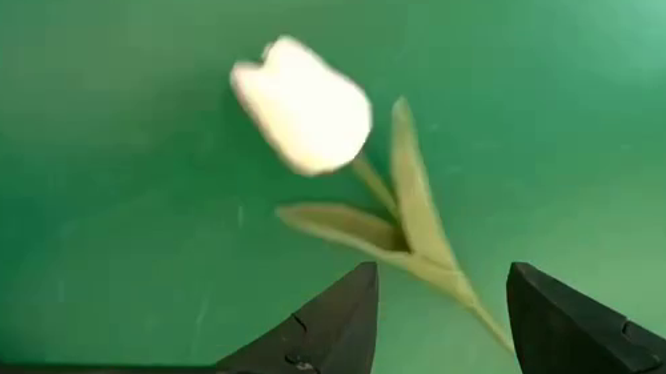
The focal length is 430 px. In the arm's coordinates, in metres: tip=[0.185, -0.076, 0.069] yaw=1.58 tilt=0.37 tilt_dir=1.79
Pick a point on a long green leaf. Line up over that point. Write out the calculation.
Long green leaf: at (420, 216)
Spot straight below the gripper: (335, 191)
Offset right in the picture ≈ 0.042 m
Offset up in the picture ≈ -0.015 m
Picture right, in the arm's axes = (cos(yaw), sin(yaw)) = (cos(1.58), sin(1.58)) = (-0.009, 1.000)
Picture up, in the arm's axes = (-sin(yaw), cos(yaw)) = (-1.000, -0.009)
Move = offset right · picture right + offset up · picture up = 0.042 · (-0.009, 1.000) + (-0.015) · (-1.000, -0.009) = (0.015, 0.042) m
New position = tip + move = (0.185, -0.076) + (0.015, 0.042) = (0.200, -0.034) m
Length of the move = √(0.015² + 0.042²) = 0.045 m
Lined up before the move (within 0.02 m)? 0.045 ≥ 0.02, so no
